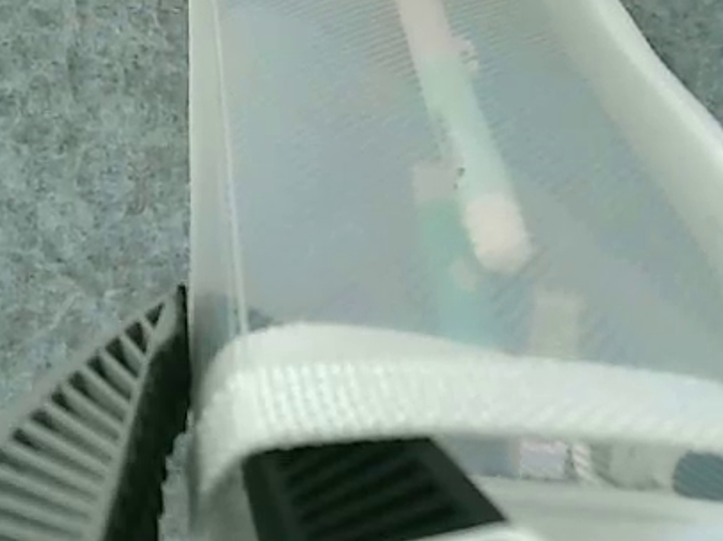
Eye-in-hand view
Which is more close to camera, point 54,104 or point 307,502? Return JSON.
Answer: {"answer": "point 307,502"}
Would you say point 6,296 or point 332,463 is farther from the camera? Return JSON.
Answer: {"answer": "point 6,296"}
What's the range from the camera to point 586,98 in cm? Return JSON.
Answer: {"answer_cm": 27.5}
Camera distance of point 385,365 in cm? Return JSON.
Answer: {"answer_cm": 10.1}
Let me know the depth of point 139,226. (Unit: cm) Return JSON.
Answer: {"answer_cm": 25.2}
